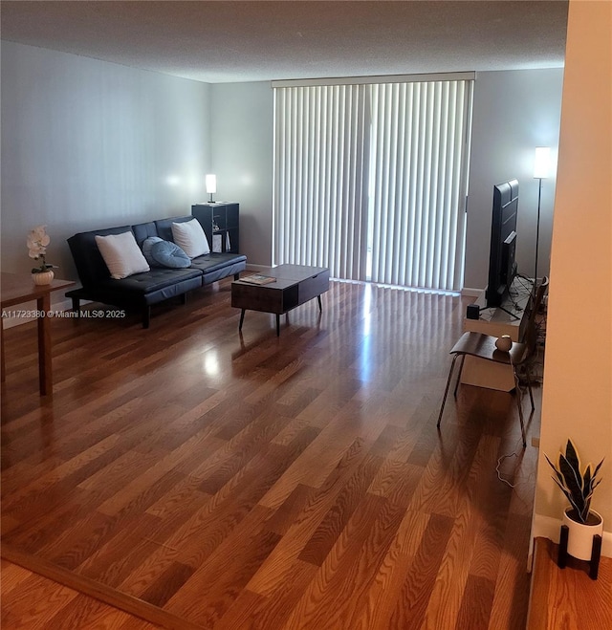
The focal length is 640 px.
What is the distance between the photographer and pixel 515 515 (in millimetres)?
2799

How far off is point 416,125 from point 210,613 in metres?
5.89

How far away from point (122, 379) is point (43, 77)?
296cm

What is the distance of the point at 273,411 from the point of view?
12.8 feet

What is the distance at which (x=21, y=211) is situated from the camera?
5531mm

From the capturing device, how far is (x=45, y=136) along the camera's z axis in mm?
5691

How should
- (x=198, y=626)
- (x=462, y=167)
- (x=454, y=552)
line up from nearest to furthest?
(x=198, y=626) → (x=454, y=552) → (x=462, y=167)

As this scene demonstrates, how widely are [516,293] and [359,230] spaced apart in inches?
103

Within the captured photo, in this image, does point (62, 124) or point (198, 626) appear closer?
point (198, 626)

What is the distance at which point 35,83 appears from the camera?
18.1 ft

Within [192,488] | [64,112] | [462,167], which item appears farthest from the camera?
[462,167]

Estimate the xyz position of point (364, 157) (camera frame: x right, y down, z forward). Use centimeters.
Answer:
(67, -181, 732)

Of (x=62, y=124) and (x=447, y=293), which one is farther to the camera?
(x=447, y=293)

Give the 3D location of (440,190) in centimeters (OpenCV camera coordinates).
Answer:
(148, -137, 703)

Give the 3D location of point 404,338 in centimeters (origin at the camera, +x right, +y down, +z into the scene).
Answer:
(83, 20, 545)

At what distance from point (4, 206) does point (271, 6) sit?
2.91 m

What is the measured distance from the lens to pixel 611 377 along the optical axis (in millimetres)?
2143

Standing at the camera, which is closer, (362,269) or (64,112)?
(64,112)

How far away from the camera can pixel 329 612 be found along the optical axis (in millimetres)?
2227

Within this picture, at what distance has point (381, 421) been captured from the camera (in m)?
3.78

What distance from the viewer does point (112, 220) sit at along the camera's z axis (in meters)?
6.61

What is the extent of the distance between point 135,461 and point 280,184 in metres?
5.26

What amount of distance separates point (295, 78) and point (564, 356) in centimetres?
598
